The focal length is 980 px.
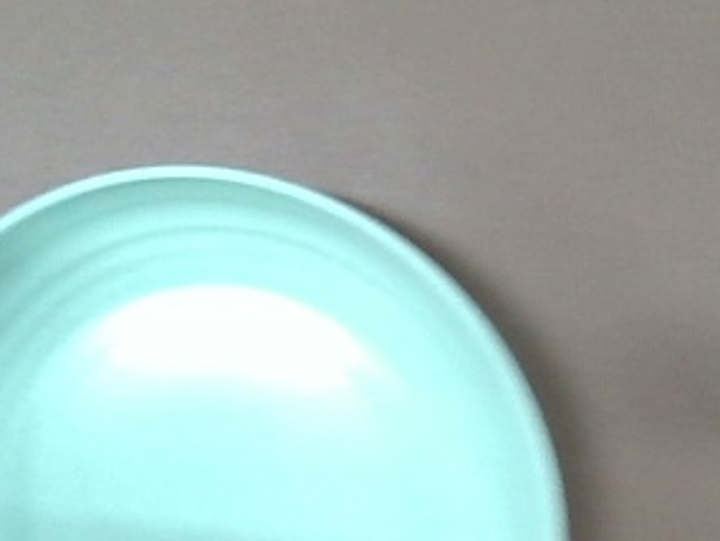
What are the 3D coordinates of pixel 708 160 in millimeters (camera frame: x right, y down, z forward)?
(92, -29, 257)

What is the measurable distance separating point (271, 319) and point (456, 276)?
0.052 meters

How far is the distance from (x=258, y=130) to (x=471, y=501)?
0.119 metres

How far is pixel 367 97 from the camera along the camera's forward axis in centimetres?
27.8

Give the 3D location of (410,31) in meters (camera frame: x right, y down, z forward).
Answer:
(0.014, -0.064, 0.276)

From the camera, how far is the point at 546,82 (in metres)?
0.267

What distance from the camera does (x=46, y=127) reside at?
0.299m

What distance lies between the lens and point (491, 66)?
0.271 meters

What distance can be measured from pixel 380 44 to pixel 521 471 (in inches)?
4.80

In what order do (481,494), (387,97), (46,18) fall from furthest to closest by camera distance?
(46,18) > (387,97) > (481,494)

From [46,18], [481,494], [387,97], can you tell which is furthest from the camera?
[46,18]

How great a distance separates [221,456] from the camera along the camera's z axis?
0.280 m

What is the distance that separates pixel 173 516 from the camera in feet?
0.927

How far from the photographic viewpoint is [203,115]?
0.946 feet

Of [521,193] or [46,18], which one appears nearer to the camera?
[521,193]

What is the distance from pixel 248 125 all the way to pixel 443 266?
0.221 ft

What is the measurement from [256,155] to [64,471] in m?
0.107

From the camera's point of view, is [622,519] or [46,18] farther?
[46,18]

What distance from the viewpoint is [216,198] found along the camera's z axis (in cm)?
26.7

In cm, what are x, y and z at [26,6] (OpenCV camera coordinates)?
(-9.4, -7.3, 30.1)

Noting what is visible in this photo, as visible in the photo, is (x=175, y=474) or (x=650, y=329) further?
(x=175, y=474)

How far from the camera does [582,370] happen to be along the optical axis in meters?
0.262

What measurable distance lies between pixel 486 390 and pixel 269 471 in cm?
6.9
